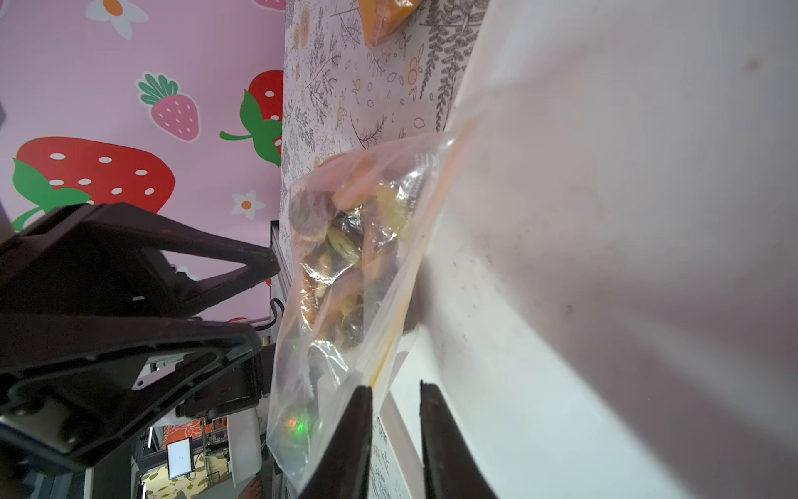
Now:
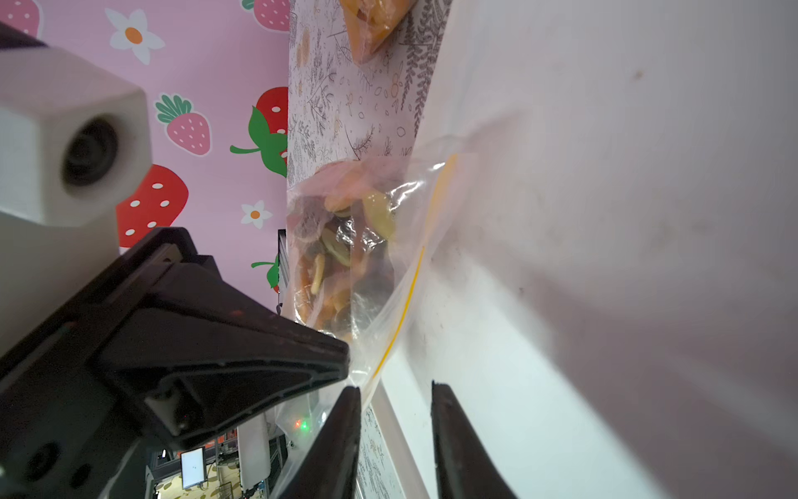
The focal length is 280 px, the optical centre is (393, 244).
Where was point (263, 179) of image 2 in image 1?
[255, 167]
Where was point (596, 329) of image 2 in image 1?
[669, 359]
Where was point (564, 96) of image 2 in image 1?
[641, 88]
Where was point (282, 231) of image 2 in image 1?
[275, 222]
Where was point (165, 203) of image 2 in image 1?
[149, 191]
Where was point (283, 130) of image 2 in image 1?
[277, 116]
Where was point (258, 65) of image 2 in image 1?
[250, 46]
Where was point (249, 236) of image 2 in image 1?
[240, 227]
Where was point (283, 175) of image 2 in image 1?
[277, 164]
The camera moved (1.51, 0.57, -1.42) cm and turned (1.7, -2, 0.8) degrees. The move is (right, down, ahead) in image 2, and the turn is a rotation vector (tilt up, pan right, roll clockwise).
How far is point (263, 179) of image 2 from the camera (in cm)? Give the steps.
Match in image 1: (255, 167)
Lens distortion: small
Without the rotation = (255, 167) rotated by (-1.7, 2, -0.8) degrees = (267, 179)
Shift in x = 267 - 263 = 4 px, too small to triangulate
Estimated depth: about 58.7 cm
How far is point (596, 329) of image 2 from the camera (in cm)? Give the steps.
Match in image 1: (669, 359)
Lens distortion: small
Without the rotation = (669, 359) rotated by (-1.7, 2, -0.8) degrees = (695, 369)
Shift in x = 695 - 596 = 99 px
Pixels from centre = 695 - 393 = 302 px
Depth = (focal length * move right - pixels from centre * move ahead) / shift = (280 * 1.51 - 302 * (-1.42)) / 99 = (422.8 - (-428.84)) / 99 = 851.64 / 99 = 8.6 cm
